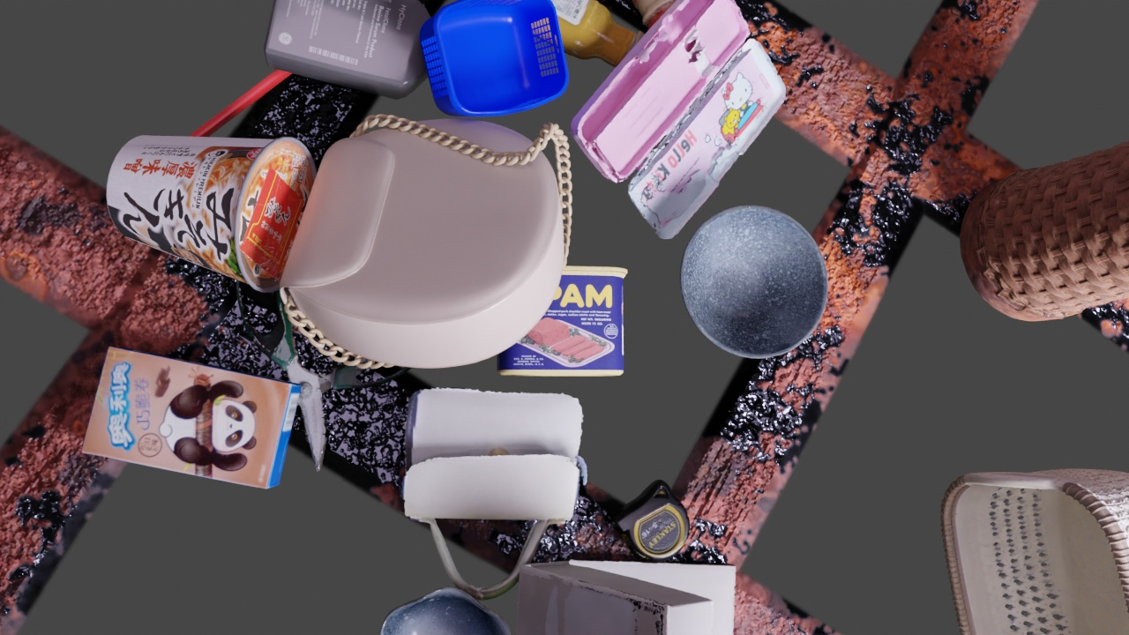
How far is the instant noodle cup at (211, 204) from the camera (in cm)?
64.7
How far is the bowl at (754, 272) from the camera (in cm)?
73.7
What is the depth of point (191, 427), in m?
0.642
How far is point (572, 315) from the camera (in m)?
0.681
